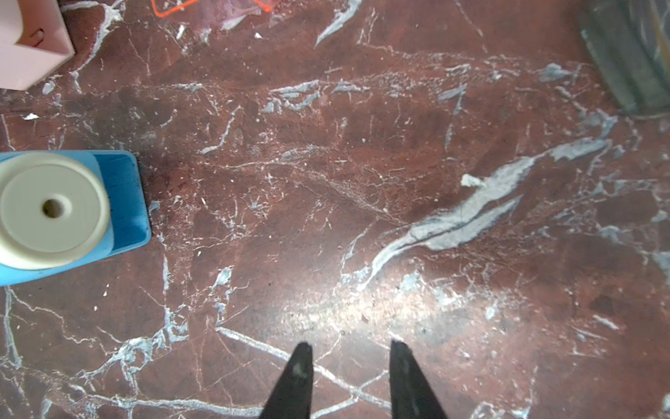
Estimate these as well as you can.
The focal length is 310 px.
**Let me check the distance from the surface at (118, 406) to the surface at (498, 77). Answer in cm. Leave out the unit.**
31.7

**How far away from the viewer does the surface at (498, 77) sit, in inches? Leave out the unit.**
5.1

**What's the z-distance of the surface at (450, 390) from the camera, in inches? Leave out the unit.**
6.3

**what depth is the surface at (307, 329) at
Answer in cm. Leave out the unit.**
18.2

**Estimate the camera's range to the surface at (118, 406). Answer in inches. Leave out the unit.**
9.5

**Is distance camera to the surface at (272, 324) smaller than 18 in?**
yes

